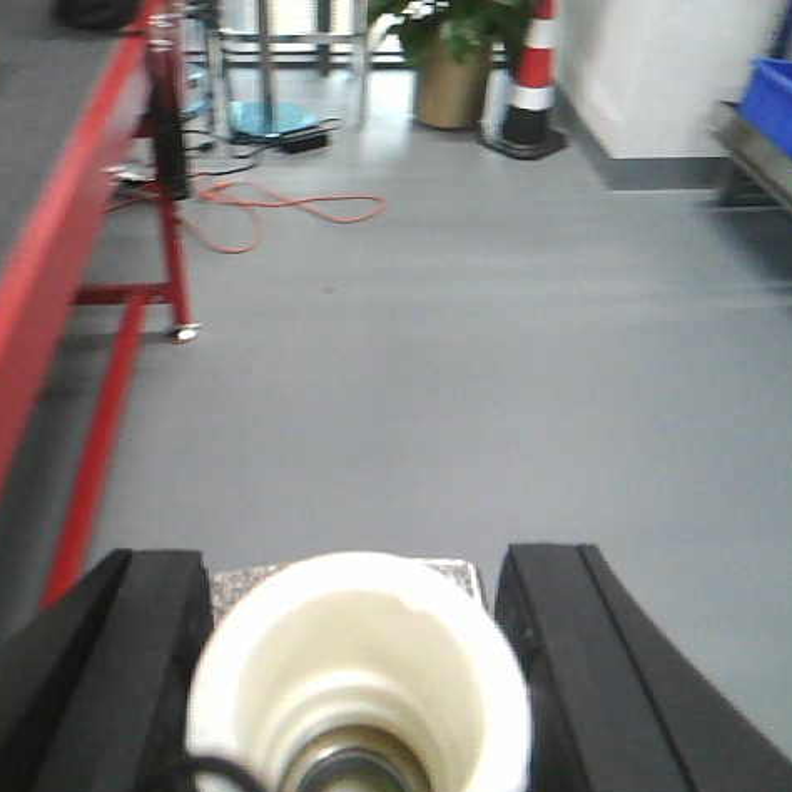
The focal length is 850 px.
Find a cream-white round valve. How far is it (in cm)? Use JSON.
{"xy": [356, 677], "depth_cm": 13.0}
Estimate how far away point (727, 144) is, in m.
2.46
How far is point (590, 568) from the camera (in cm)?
11.6
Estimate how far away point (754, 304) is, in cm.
226.2
